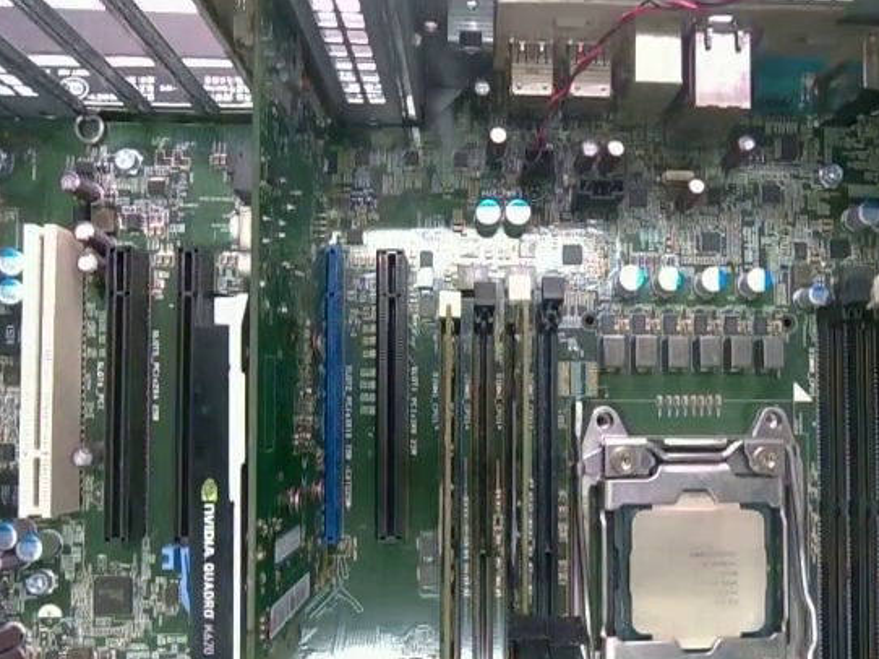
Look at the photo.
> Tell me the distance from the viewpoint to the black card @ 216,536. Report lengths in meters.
Somewhere near 0.133m.
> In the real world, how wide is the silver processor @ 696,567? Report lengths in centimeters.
Around 4.4cm, I'd say.
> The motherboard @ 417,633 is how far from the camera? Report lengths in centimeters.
The depth is 20.3cm.
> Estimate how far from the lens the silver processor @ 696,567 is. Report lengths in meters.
It's roughly 0.201m from the lens.
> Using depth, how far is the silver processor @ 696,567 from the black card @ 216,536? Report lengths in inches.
It's about 5.5in.
